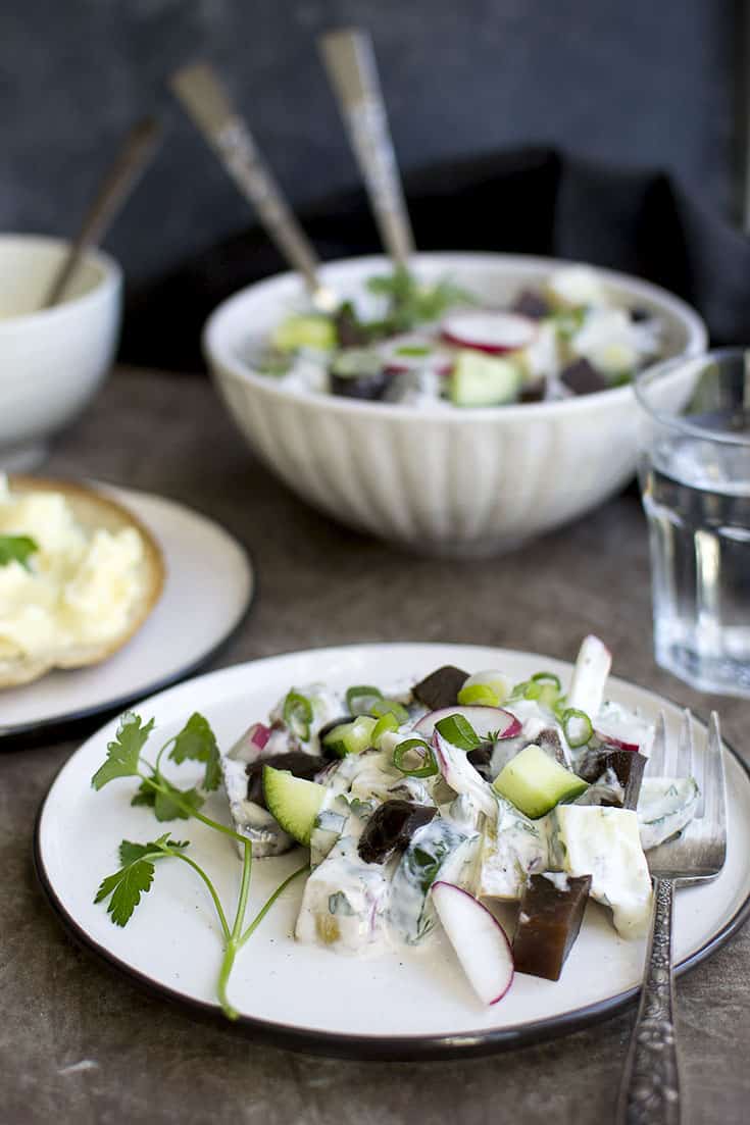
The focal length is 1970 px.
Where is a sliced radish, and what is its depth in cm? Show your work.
Pixel: (476, 940)
Edges: (442, 881), (503, 994)
Span in the image = sqrt((503 - 442)**2 + (994 - 881)**2) = 128 px
Physical span ~ 3.4 cm
Depth = focal length * physical span / span in the image = 1970 * 3.4 / 128 = 52.3 cm
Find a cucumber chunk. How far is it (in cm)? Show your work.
Pixel: (537, 782)
Edges: (496, 777), (587, 787)
Span in the image = sqrt((587 - 496)**2 + (787 - 777)**2) = 92 px
Physical span ~ 2.5 cm
Depth = focal length * physical span / span in the image = 1970 * 2.5 / 92 = 53.5 cm
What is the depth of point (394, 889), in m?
0.53
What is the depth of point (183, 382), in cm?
103.7
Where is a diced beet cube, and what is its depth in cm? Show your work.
Pixel: (549, 924)
Edges: (531, 975), (567, 875)
Span in the image = sqrt((567 - 531)**2 + (975 - 875)**2) = 106 px
Physical span ~ 2.8 cm
Depth = focal length * physical span / span in the image = 1970 * 2.8 / 106 = 52.0 cm
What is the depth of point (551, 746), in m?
0.56
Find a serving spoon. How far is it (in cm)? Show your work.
Pixel: (249, 171)
Edges: (186, 67), (333, 308)
Span in the image = sqrt((333 - 186)**2 + (308 - 67)**2) = 282 px
Physical span ~ 12.4 cm
Depth = focal length * physical span / span in the image = 1970 * 12.4 / 282 = 86.6 cm
